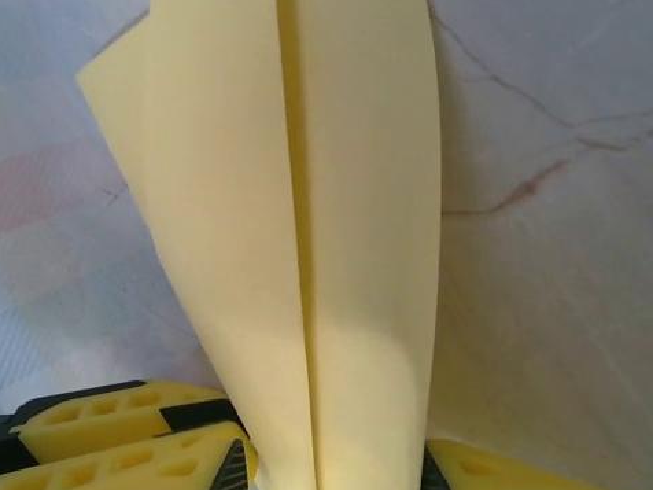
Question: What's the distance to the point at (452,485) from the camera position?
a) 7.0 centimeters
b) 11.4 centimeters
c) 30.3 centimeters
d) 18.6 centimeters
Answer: a

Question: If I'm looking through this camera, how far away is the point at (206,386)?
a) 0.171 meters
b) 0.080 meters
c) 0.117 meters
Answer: a

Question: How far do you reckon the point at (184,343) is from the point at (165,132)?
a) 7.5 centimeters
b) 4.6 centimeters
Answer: a

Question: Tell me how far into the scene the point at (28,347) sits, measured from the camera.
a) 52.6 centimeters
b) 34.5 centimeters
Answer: b

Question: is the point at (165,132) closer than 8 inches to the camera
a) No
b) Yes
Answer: b

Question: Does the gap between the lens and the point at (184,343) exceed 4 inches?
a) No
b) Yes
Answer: b

